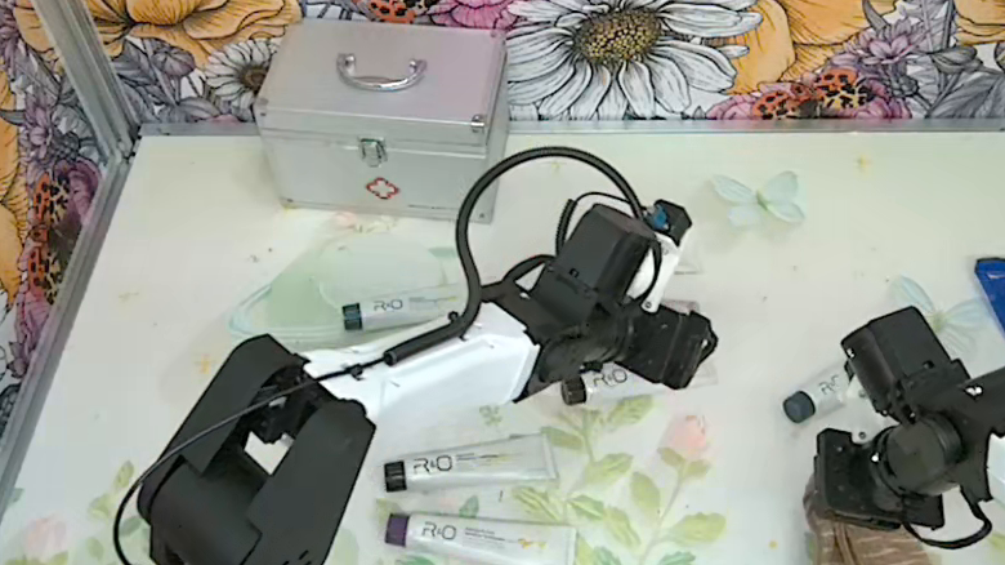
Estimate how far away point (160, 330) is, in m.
1.054
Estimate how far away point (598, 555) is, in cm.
89.2
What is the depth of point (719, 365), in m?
1.022
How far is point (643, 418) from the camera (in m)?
0.979
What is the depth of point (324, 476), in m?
0.499
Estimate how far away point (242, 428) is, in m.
0.563
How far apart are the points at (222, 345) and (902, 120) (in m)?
0.889
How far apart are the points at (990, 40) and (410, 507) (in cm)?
86.2
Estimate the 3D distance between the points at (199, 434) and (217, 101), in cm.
80.6
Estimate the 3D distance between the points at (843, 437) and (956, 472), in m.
0.159
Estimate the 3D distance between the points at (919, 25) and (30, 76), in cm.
101.3
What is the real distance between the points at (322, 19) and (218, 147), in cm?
22.4
